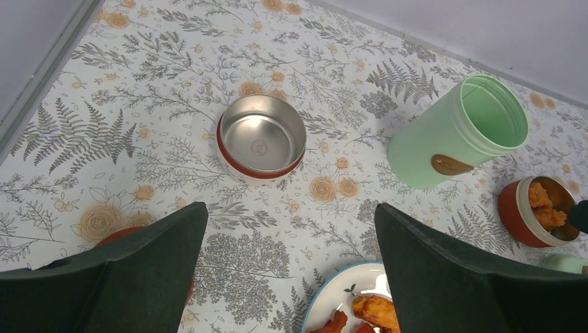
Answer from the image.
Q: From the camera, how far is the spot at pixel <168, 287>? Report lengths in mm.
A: 105 millimetres
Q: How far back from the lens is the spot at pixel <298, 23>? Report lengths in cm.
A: 53.8 centimetres
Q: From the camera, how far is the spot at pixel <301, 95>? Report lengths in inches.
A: 18.9 inches
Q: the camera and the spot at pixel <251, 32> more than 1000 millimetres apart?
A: No
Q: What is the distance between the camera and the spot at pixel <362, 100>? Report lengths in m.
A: 0.513 metres
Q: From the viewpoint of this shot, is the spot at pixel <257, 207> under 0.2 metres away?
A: No
